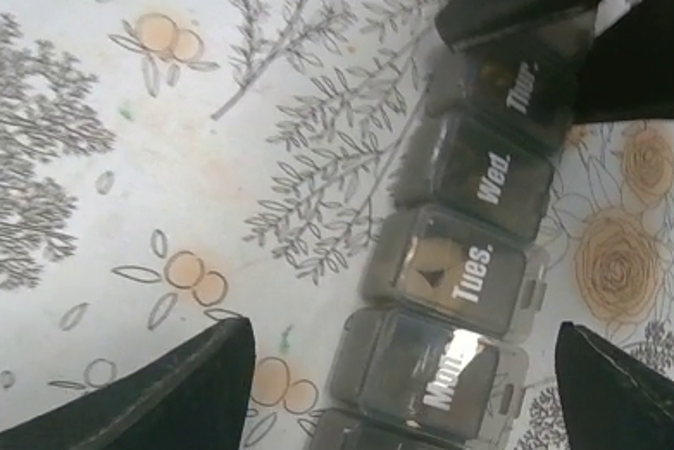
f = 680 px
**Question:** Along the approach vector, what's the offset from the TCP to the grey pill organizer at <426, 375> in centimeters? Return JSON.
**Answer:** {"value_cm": 0.6}

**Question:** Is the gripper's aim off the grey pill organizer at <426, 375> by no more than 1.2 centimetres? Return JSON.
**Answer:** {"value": false}

